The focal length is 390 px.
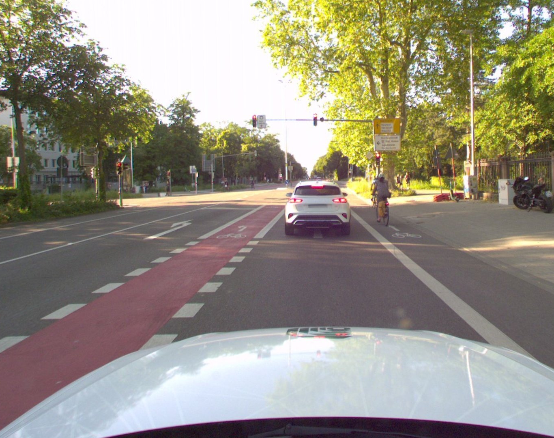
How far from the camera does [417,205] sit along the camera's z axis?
19.2m

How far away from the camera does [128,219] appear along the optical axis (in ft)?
55.9

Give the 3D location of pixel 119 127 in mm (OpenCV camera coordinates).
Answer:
(-8863, -5229, 23005)

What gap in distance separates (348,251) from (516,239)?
3997 millimetres

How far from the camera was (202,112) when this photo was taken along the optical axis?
232 ft

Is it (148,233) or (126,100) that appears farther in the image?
(126,100)

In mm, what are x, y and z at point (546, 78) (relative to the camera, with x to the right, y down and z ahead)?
(7908, -4026, 10453)

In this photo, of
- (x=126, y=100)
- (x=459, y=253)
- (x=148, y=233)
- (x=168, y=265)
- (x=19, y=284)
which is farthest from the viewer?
(x=126, y=100)

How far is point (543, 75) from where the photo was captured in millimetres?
11508

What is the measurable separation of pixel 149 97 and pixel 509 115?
21.8 m

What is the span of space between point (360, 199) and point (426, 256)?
2103 centimetres

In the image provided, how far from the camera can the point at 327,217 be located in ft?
34.0

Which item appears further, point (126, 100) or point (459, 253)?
point (126, 100)

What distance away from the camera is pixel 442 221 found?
12.8 metres

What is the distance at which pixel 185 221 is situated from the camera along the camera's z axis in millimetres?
15243

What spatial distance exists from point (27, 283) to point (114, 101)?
20.1 m

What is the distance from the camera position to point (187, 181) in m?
71.7

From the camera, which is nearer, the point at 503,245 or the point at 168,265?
the point at 168,265

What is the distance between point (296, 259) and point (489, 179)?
577 inches

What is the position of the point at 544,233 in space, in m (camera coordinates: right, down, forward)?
(6.46, 0.34, 9.00)

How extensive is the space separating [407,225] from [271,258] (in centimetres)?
661

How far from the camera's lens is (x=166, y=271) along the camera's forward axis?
7027mm

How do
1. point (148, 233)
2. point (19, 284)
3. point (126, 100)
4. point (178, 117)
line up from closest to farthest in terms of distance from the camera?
point (19, 284) → point (148, 233) → point (126, 100) → point (178, 117)
